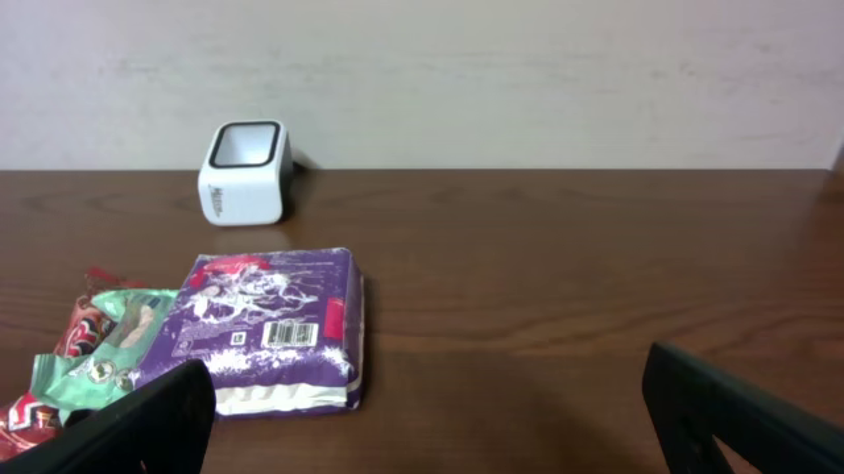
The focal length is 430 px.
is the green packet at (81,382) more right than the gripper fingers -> no
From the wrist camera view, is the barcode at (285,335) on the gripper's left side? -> yes
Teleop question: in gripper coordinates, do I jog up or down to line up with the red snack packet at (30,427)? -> down
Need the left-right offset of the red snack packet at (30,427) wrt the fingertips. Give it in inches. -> 8.5 inches left
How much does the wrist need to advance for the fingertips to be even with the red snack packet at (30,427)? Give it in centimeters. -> 9.8 centimeters
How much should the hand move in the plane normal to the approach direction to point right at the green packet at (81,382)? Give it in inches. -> 7.8 inches left, 4.3 inches down
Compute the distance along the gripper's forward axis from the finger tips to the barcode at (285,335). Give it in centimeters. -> 13.4 centimeters
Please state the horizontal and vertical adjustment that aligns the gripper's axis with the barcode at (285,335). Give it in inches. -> 3.1 inches left, 3.5 inches down
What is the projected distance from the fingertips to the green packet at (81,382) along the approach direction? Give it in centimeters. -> 11.6 centimeters
